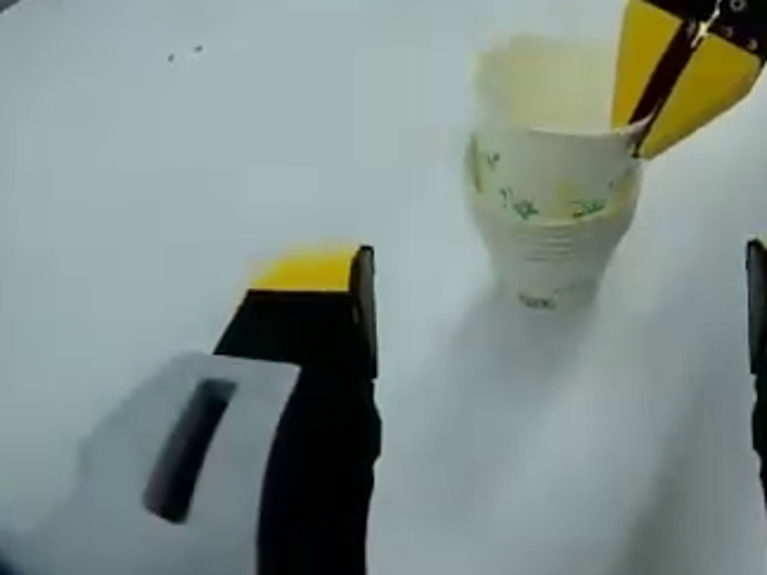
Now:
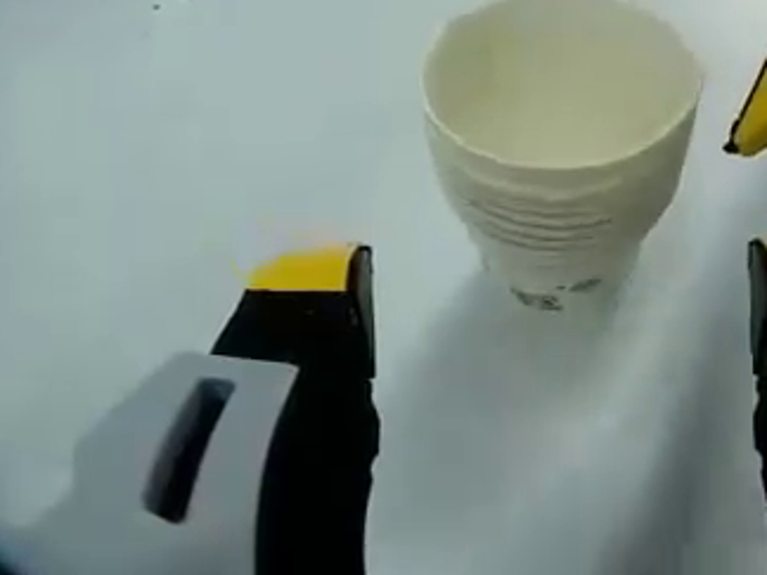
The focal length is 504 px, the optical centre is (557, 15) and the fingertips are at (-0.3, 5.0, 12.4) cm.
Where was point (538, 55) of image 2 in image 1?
[545, 89]
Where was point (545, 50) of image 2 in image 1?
[551, 85]
